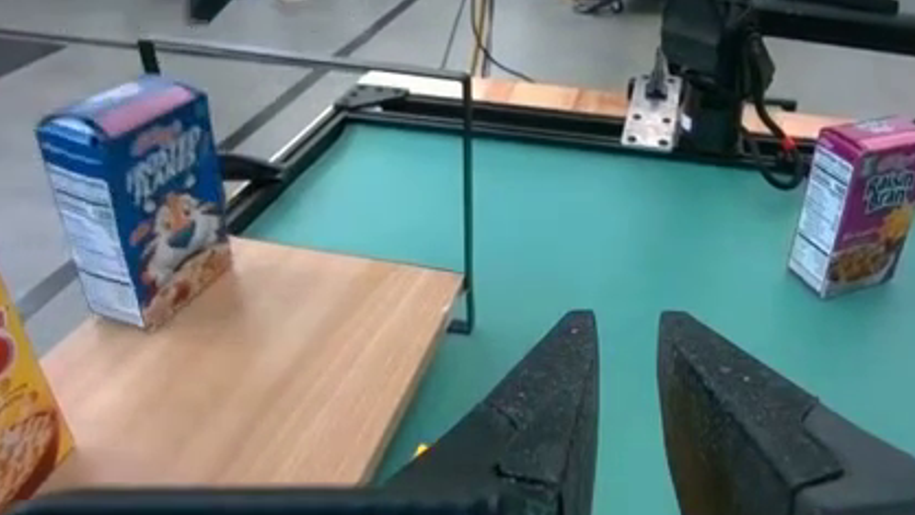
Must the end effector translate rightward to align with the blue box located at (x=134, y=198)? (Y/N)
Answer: N
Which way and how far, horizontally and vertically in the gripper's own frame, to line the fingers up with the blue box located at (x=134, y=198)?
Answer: left 9.2 in, then down 2.3 in
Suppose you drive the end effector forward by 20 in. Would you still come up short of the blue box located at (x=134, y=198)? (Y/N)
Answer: N
